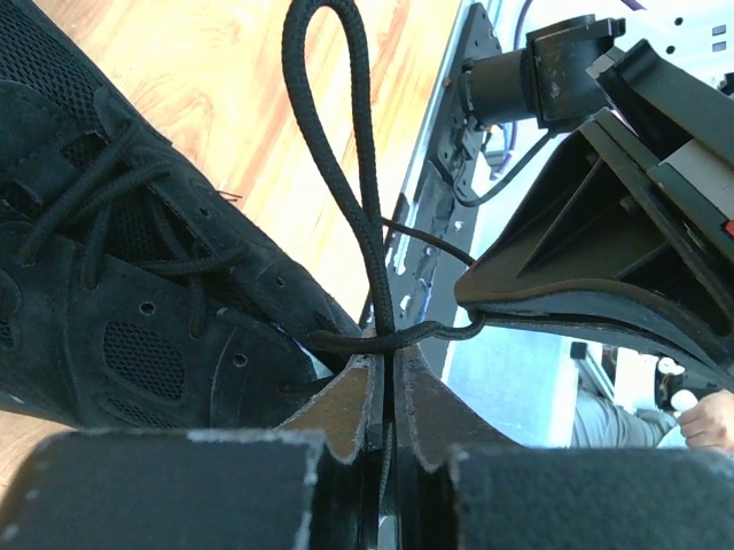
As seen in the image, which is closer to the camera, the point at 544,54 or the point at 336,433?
the point at 336,433

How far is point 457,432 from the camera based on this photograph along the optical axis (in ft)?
0.25

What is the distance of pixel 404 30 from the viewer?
401 mm

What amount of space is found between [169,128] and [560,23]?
0.32 meters

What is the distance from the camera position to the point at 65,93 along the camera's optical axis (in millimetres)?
127

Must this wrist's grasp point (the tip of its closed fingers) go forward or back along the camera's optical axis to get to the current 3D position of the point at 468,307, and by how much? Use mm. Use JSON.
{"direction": "forward", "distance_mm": 43}

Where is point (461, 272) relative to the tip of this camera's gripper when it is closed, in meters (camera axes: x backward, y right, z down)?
(-0.316, 0.083, -0.022)

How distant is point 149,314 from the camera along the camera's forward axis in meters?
0.14

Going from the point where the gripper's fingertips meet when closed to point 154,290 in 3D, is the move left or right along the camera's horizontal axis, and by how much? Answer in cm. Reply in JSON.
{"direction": "left", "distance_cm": 6.8}

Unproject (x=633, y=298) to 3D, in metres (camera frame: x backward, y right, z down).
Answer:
(-0.113, 0.063, 0.006)

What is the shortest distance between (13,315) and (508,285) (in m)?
0.15

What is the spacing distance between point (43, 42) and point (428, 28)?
14.58 inches

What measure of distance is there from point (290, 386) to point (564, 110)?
0.35 m

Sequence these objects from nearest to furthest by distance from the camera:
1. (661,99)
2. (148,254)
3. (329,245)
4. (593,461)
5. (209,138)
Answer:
(593,461) → (661,99) → (148,254) → (209,138) → (329,245)

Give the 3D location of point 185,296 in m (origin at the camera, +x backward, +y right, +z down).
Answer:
(-0.150, -0.054, 0.006)

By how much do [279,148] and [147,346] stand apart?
0.18m

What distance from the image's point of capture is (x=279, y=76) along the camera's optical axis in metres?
0.29

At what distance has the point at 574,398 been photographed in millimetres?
795

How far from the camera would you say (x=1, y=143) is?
0.12 m

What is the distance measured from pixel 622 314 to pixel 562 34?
0.33 m

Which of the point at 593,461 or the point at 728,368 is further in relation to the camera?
the point at 728,368

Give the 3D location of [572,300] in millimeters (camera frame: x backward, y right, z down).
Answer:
(-142, 60, 8)

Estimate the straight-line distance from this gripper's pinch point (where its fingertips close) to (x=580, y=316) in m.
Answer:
0.06

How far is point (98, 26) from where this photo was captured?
0.702 ft

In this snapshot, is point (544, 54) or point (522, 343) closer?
point (544, 54)

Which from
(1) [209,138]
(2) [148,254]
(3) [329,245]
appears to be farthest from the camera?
(3) [329,245]

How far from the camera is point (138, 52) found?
0.23 metres
